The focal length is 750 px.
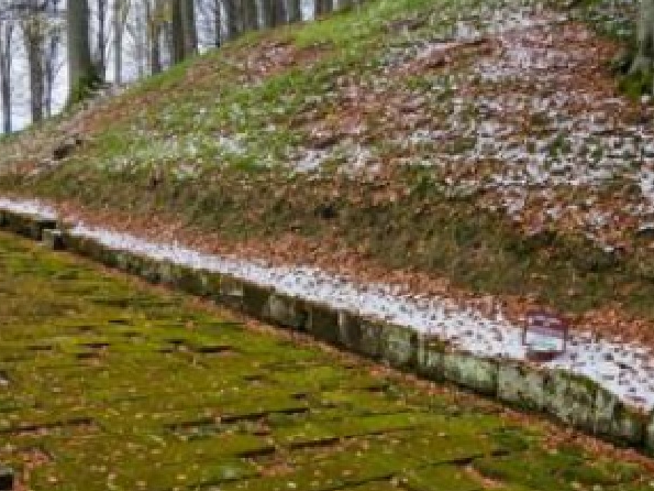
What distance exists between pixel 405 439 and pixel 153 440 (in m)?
1.38

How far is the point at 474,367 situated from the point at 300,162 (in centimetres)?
512

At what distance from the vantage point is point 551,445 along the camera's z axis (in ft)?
14.3

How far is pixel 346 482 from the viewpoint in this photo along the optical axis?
350cm

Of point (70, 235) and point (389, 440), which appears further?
point (70, 235)

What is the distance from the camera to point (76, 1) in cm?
1749

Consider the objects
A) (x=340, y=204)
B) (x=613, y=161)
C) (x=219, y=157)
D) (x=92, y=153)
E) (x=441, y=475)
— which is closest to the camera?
(x=441, y=475)

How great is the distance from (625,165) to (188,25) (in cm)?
1437

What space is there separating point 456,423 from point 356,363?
4.82 ft

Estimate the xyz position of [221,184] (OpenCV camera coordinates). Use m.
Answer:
(-1.41, -0.80, 10.33)

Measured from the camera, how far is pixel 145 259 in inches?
340

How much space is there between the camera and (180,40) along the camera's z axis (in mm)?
19707

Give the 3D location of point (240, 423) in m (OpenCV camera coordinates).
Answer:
(-0.49, 1.01, 4.19)

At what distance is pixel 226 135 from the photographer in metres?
11.8

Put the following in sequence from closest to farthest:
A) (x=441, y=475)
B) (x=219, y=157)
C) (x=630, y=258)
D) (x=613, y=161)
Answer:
(x=441, y=475) → (x=630, y=258) → (x=613, y=161) → (x=219, y=157)

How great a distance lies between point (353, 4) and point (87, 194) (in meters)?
7.36

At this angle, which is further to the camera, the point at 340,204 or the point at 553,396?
the point at 340,204

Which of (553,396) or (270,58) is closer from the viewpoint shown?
(553,396)

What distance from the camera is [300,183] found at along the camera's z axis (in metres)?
9.38

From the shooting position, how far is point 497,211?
7.14 m

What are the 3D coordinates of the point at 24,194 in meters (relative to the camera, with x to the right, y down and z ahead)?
(-5.28, -0.86, 13.65)

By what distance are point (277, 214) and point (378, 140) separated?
1562mm

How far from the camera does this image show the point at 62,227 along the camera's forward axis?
35.0 feet
